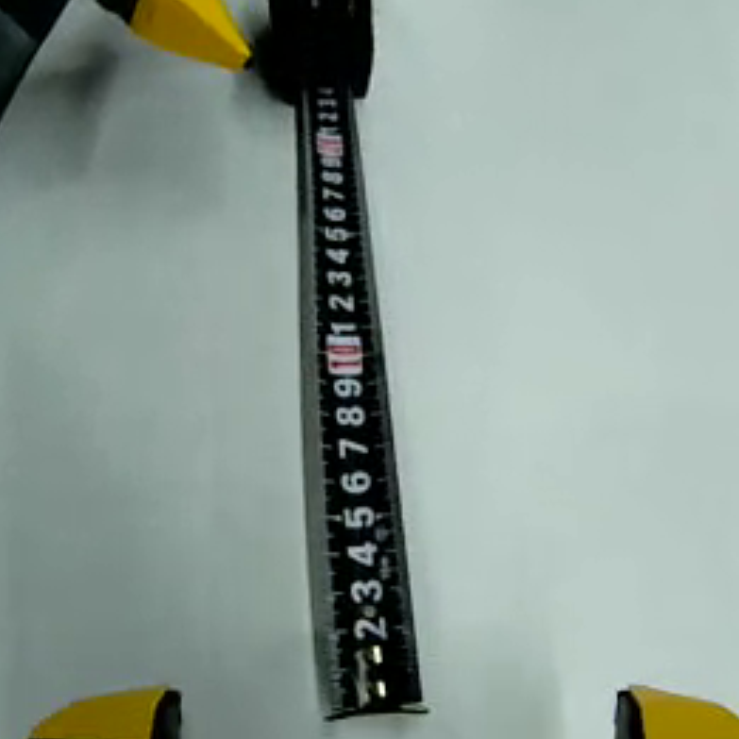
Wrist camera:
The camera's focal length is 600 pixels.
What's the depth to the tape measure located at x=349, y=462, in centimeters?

16.9 cm

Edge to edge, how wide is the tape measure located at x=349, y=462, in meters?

0.025 m

